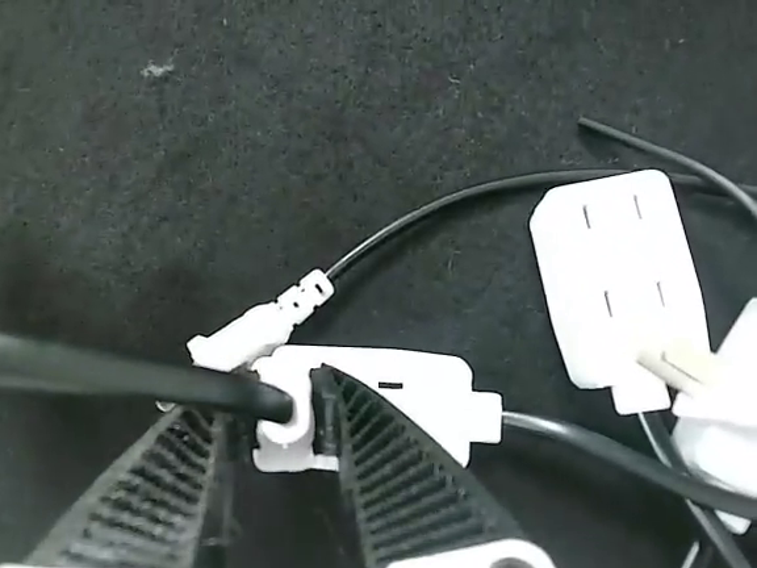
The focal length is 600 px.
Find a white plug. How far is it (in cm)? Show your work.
Location: (613, 250)
Endpoints: (597, 181), (649, 410)
Size in the image = √((649 − 597)² + (410 − 181)²) = 235 px
True size ≈ 5.6 cm
Depth = focal length × true size ÷ size in the image = 600 × 5.6 ÷ 235 = 14.3 cm
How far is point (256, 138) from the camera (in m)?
0.178
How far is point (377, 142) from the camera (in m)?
0.173
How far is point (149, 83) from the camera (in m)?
0.185
